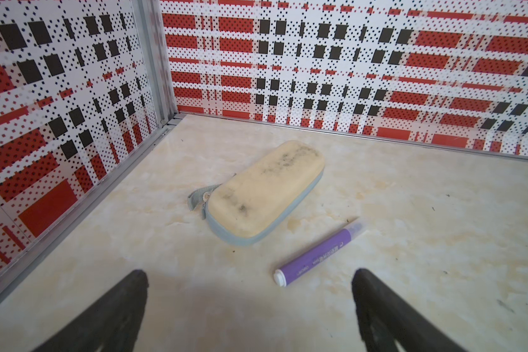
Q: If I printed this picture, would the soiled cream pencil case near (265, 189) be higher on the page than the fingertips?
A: yes
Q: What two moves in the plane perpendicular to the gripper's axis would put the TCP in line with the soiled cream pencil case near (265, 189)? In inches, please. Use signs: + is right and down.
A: (+1, +2)
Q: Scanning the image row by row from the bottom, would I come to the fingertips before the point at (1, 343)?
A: no
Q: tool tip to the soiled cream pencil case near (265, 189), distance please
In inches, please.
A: 6
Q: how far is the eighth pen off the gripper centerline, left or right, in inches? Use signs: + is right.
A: +3
